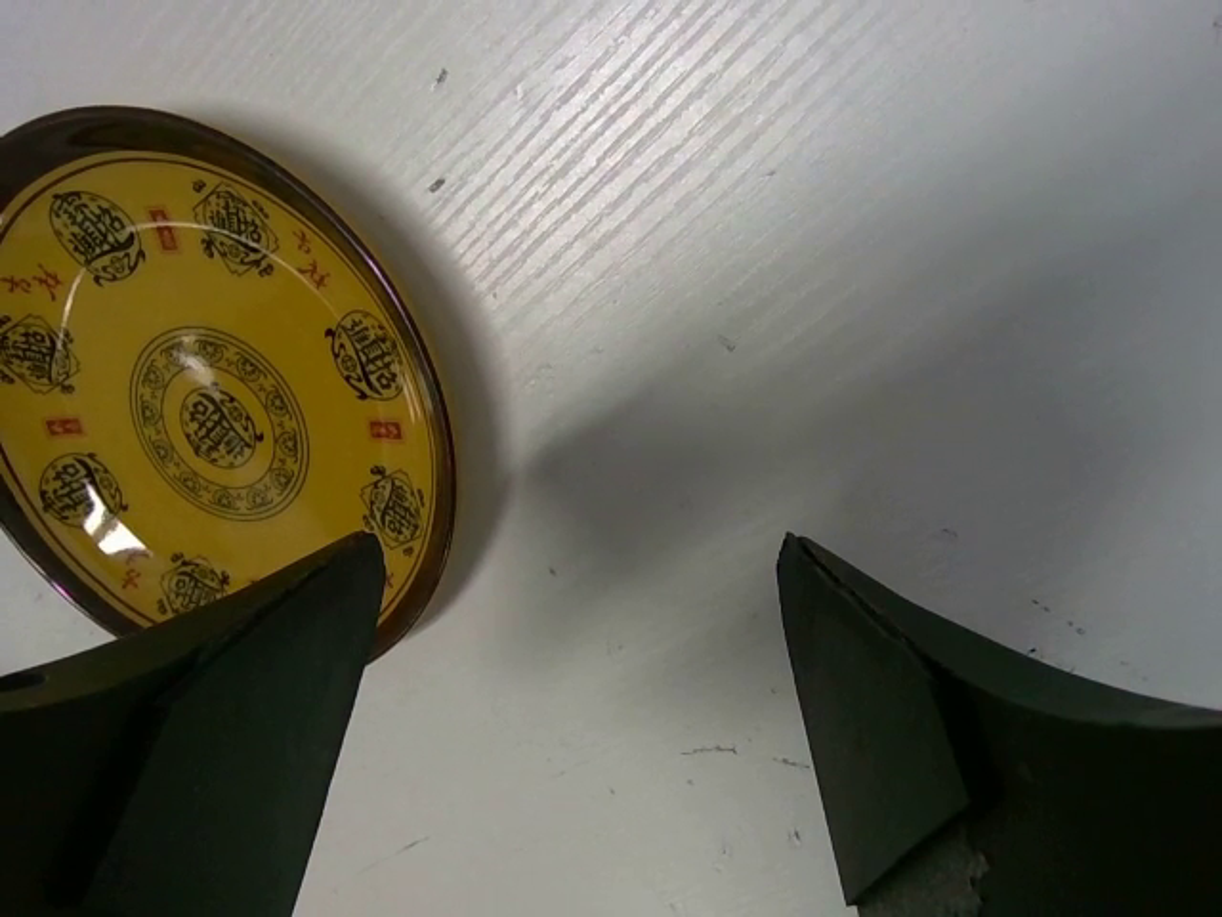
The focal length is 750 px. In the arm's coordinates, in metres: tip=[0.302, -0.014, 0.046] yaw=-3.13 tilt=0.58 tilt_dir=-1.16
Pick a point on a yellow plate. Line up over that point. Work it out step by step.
Yellow plate: at (222, 405)
Where the gripper would land: (622, 487)
Offset right in the image ≈ -0.109 m
Offset up in the image ≈ 0.013 m
Image right, in the arm's axes = (cos(yaw), sin(yaw)) = (cos(-3.13), sin(-3.13)) = (-1.000, -0.012)
Image up, in the arm's axes = (-sin(yaw), cos(yaw)) = (0.012, -1.000)
Move = offset right × image right + offset up × image up = -0.109 × (-1.000, -0.012) + 0.013 × (0.012, -1.000) = (0.109, -0.012) m
Target = tip + move = (0.302, -0.014) + (0.109, -0.012) = (0.411, -0.026) m
Length of the move = √(0.109² + (-0.012)²) = 0.110 m
Lined up before moving (within 0.02 m)? 0.110 ≥ 0.02, so no
